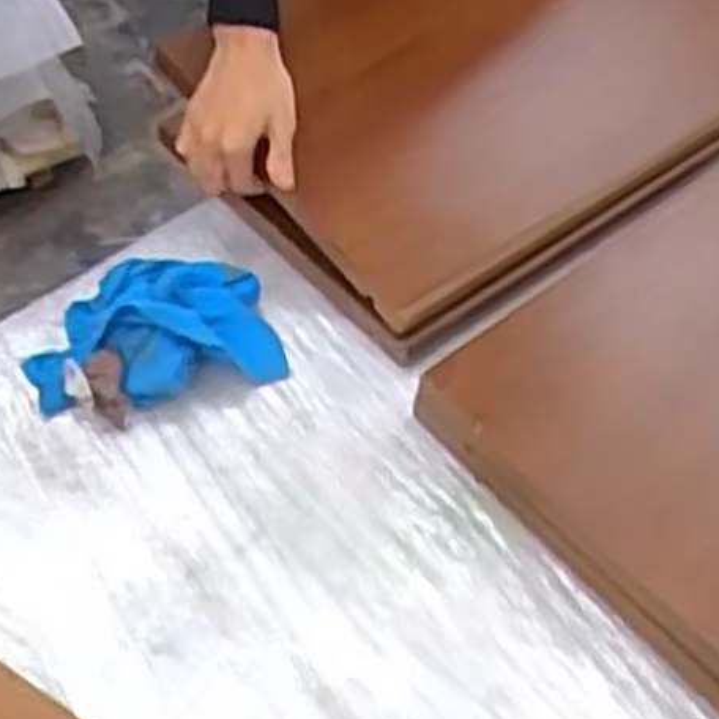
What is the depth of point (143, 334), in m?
0.89
